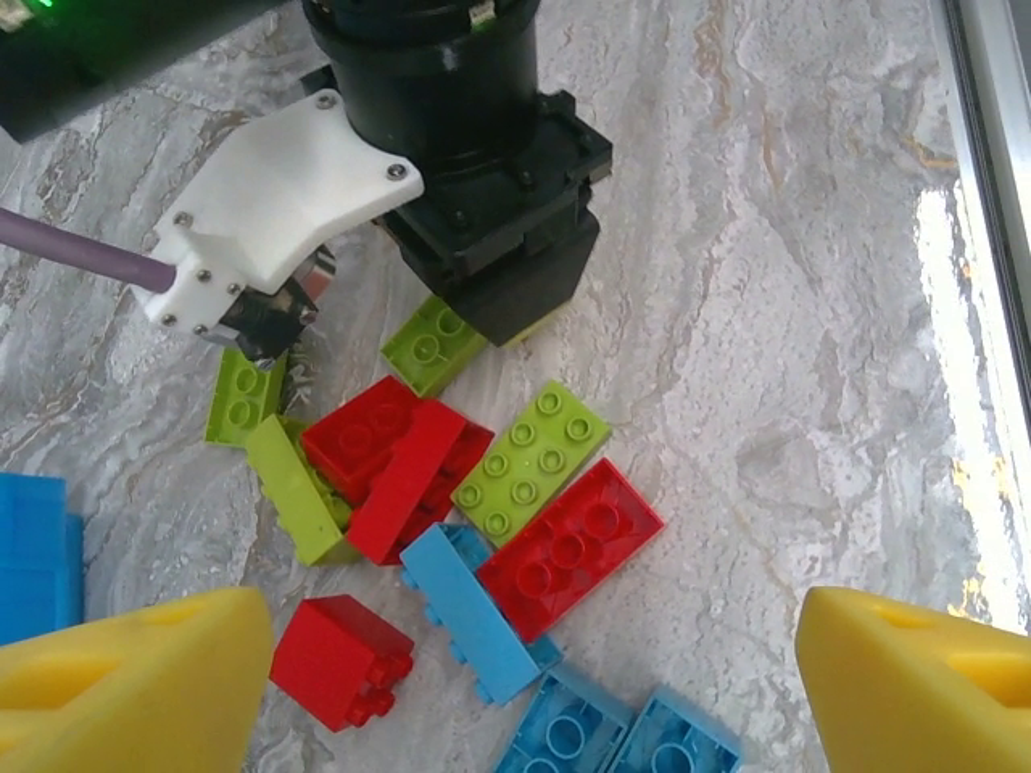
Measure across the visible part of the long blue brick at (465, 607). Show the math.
Physical size ≈ 6.3 cm
Edge pixels: (427, 531), (511, 698)
Apparent size = sqrt((511 - 427)^2 + (698 - 531)^2) = 187 px
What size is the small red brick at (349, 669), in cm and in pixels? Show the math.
Physical size ≈ 5.0 cm
Edge pixels: (288, 625), (394, 701)
Apparent size = sqrt((394 - 288)^2 + (701 - 625)^2) = 130 px
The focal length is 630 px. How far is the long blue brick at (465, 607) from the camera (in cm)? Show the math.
Depth = focal length * physical size / apparent size = 630 * 6.3 / 187 = 21.2 cm
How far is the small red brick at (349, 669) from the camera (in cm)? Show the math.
Depth = focal length * physical size / apparent size = 630 * 5.0 / 130 = 24.2 cm
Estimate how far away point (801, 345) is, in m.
0.236
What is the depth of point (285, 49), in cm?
36.0
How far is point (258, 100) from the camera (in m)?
0.357
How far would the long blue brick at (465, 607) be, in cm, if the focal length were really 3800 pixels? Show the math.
Depth = focal length * physical size / apparent size = 3800 * 6.3 / 187 = 128.0 cm
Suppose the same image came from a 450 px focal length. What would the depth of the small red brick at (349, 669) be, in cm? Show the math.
Depth = focal length * physical size / apparent size = 450 * 5.0 / 130 = 17.3 cm
